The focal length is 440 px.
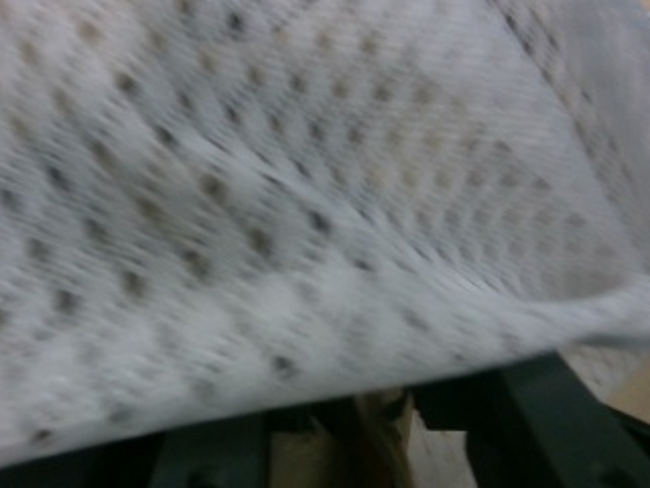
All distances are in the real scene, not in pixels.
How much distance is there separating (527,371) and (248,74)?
0.068m

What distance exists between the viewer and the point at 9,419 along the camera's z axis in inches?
2.42

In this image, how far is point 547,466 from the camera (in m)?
0.057

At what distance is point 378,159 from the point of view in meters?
0.082

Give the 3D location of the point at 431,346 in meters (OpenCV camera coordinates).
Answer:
(0.017, 0.016, 0.070)

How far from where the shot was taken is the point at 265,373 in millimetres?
65

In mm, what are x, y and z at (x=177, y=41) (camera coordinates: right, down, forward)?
(-25, -35, 75)

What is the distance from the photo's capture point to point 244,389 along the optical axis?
2.52 inches

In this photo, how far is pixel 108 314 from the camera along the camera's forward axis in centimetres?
6.7

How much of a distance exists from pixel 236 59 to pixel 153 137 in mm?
21

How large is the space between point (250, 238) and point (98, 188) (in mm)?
26

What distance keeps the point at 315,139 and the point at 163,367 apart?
0.045m

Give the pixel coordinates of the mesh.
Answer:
(291, 184)

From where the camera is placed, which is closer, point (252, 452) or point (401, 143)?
point (252, 452)

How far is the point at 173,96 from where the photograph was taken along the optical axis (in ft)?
0.244

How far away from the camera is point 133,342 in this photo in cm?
6.6
